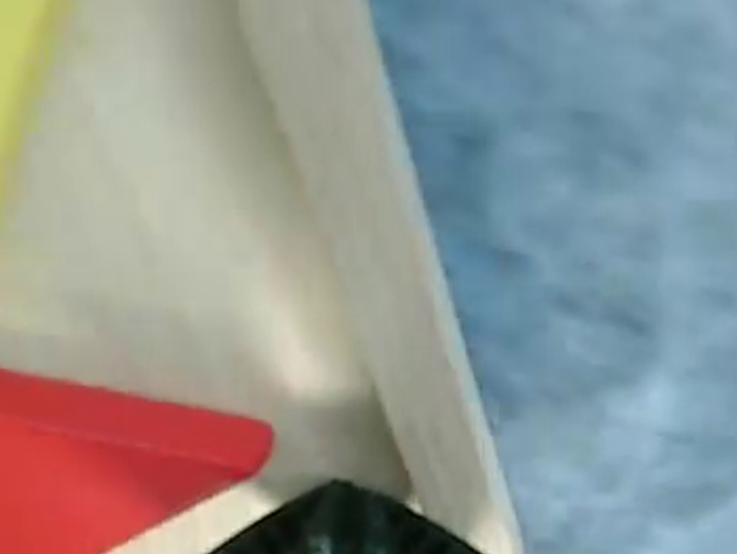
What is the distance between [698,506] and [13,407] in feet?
0.27

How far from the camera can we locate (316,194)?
0.327 ft

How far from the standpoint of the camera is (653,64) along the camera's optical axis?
0.09 meters

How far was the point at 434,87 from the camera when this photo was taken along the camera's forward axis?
0.09 meters

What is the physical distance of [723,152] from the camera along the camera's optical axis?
94 mm

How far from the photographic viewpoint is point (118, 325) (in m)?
0.11

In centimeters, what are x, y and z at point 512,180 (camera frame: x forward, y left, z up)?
(9.7, -1.5, 1.0)

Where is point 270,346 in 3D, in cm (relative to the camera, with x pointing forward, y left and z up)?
(11.0, 1.1, -0.8)

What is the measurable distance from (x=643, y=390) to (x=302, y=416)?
4.0cm

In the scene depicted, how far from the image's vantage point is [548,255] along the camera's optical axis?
0.10 metres

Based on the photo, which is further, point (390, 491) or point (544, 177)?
point (390, 491)

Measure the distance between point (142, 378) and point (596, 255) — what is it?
2.16 inches

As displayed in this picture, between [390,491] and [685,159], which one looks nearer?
[685,159]

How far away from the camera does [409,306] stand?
0.10 metres

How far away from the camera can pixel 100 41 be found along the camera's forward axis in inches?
3.79

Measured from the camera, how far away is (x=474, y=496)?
0.381 ft

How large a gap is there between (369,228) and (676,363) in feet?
0.12

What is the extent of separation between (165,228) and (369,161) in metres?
0.02

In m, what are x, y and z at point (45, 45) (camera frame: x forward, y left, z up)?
(0.094, 0.030, 0.022)

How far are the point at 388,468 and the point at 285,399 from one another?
1.6cm
